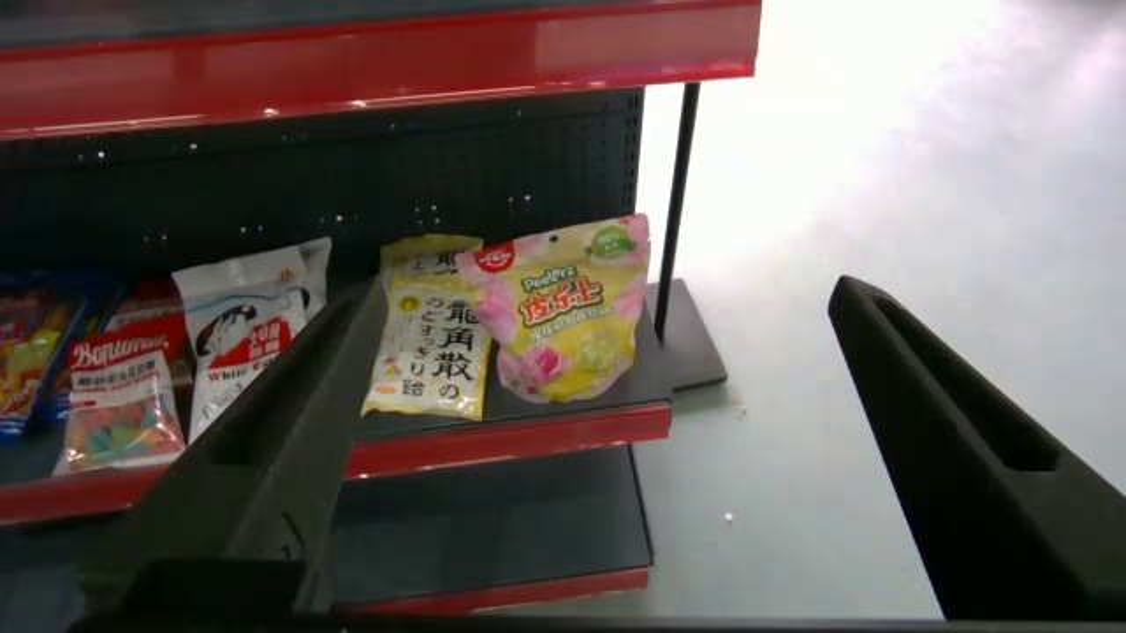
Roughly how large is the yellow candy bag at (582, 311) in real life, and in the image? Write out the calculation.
Real size ≈ 15.1 cm
Endpoints: (491, 332), (644, 298)
Apparent size = √((644 − 491)² + (332 − 298)²) = 157 px
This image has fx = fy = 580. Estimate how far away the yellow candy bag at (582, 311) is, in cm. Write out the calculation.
Depth = focal length × real size / apparent size = 580 × 15.1 / 157 = 55.8 cm
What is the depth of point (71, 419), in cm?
60.1
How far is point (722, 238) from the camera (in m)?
1.49
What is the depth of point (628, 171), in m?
0.76
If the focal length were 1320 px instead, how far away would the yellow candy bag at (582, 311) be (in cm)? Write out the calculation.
Depth = focal length × real size / apparent size = 1320 × 15.1 / 157 = 127.0 cm
